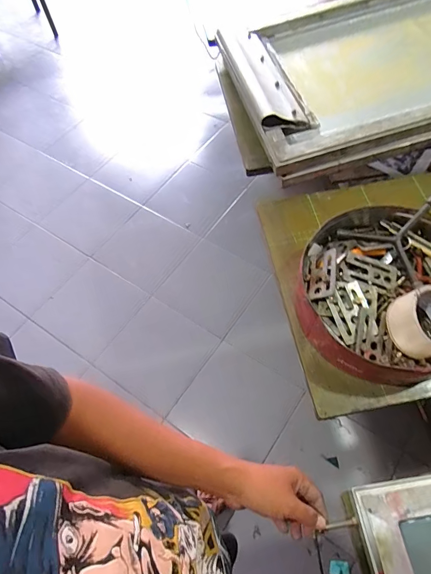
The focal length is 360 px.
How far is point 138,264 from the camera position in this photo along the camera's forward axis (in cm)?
178.6

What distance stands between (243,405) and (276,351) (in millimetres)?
262

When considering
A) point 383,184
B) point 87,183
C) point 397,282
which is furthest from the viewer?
point 87,183

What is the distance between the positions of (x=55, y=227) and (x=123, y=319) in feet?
1.963

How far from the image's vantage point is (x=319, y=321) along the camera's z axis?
478 mm

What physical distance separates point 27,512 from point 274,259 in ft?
1.578

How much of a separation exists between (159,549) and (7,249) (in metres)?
1.891

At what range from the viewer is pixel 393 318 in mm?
468

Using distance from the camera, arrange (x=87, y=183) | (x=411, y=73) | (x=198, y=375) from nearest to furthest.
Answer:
(x=411, y=73) → (x=198, y=375) → (x=87, y=183)

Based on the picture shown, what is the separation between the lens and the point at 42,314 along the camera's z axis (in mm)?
1733

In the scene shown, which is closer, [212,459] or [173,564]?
[173,564]

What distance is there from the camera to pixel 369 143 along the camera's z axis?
2.128ft

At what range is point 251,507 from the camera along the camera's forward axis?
37.8 centimetres

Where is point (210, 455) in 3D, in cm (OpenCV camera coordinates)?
(-0.5, 19.2, 38.9)

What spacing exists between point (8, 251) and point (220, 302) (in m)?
1.110

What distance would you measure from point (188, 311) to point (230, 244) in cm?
38.0

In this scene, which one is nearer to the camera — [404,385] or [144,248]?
[404,385]

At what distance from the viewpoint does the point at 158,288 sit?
1.758 meters

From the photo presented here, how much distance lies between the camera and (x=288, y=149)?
0.658 meters

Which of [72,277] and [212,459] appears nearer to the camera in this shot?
[212,459]

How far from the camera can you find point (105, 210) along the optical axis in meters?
1.927

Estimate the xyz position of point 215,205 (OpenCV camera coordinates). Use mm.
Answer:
(7, -498, 2237)

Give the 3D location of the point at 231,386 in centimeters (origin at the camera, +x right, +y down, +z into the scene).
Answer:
(7.0, 42.3, 147.2)
